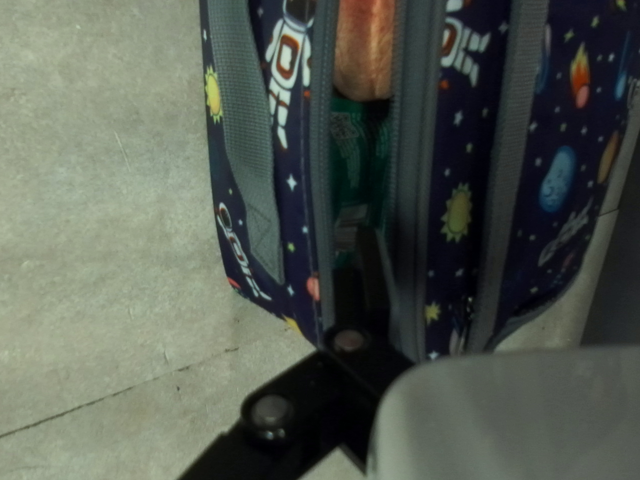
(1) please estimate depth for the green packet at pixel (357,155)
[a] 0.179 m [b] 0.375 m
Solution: [a]
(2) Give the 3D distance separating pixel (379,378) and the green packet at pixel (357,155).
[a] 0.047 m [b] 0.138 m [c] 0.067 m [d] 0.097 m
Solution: [d]
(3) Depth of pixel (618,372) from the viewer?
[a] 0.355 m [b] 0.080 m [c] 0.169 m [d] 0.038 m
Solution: [b]
